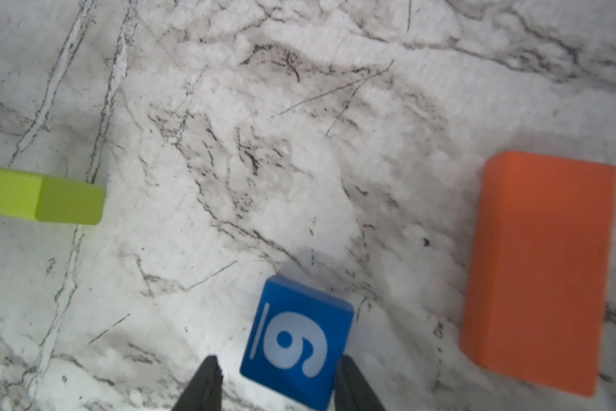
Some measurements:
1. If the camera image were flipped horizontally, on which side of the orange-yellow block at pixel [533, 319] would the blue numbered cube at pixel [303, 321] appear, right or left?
right
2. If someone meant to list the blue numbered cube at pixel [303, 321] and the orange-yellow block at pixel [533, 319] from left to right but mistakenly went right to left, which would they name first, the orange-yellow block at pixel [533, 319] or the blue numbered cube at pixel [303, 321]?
the orange-yellow block
